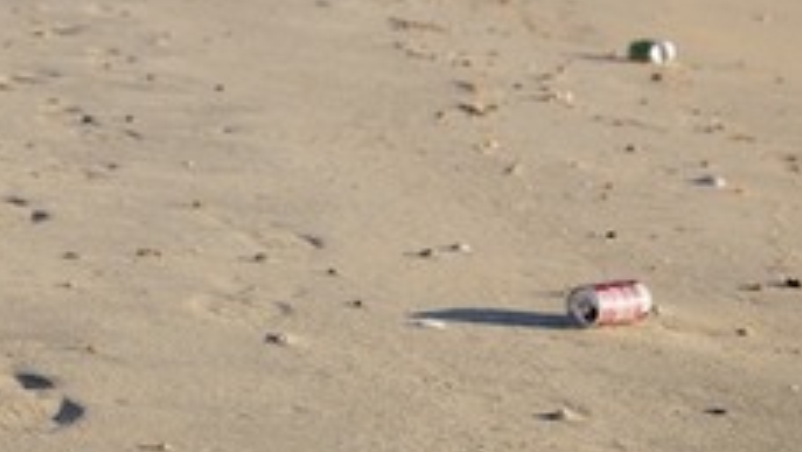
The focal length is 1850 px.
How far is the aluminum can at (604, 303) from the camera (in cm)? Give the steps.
Opposite edges: (564, 307), (654, 299)
Actual span ~ 20.7 cm
Span in the image = sqrt((654 - 564)**2 + (307 - 299)**2) = 90 px
Distance from the camera = focal length * actual span / span in the image = 1850 * 20.7 / 90 = 425.5 cm
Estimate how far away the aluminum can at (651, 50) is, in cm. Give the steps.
Opposite edges: (626, 48), (676, 53)
Actual span ~ 21.9 cm
Span in the image = sqrt((676 - 626)**2 + (53 - 48)**2) = 50 px
Distance from the camera = focal length * actual span / span in the image = 1850 * 21.9 / 50 = 810.3 cm
